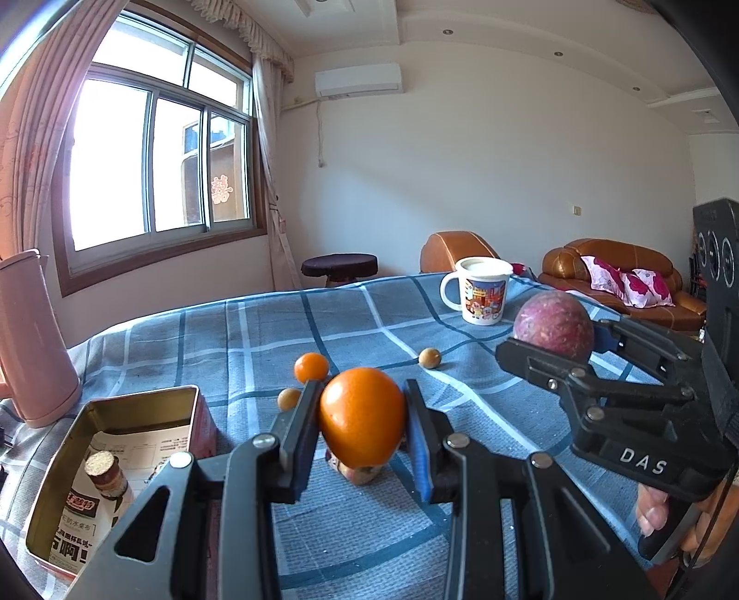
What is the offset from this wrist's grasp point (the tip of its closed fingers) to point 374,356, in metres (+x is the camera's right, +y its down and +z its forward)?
(0.017, 0.018, 0.233)

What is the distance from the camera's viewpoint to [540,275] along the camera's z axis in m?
2.19

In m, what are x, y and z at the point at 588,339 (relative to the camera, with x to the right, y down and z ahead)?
(0.115, 0.012, 0.109)

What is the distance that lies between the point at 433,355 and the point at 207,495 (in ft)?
0.97

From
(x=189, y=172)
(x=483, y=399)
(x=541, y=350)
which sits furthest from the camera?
(x=189, y=172)

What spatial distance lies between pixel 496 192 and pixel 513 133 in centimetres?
64.2

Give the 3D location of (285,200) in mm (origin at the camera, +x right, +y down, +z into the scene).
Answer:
(-713, -1090, 2440)

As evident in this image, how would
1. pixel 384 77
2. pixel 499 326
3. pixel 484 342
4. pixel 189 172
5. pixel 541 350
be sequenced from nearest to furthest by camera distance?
pixel 541 350, pixel 484 342, pixel 499 326, pixel 189 172, pixel 384 77

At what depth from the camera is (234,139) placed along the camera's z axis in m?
1.81

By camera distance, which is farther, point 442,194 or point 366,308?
point 442,194

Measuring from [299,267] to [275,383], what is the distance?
239.6 centimetres

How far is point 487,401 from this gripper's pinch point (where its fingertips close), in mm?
179

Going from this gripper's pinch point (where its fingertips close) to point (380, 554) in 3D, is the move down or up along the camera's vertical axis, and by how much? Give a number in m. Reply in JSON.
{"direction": "down", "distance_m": 0.107}

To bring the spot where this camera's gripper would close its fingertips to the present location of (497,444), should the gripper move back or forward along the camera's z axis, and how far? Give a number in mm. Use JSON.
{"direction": "forward", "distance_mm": 69}

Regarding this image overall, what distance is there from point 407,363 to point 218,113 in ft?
7.12

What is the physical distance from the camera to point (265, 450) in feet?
0.23

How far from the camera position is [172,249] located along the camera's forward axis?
1235mm

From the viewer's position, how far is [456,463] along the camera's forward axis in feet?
0.23

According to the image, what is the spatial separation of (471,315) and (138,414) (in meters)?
0.49

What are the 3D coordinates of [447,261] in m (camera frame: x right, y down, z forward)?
(0.436, -0.278, 1.370)

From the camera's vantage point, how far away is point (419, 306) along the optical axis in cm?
48.3

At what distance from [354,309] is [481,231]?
226.7cm

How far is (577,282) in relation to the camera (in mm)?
1782

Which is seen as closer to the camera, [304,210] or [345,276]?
[345,276]

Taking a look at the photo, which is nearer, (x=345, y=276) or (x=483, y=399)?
(x=483, y=399)

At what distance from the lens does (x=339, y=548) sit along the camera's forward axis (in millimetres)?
129

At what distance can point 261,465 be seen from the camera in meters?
0.07
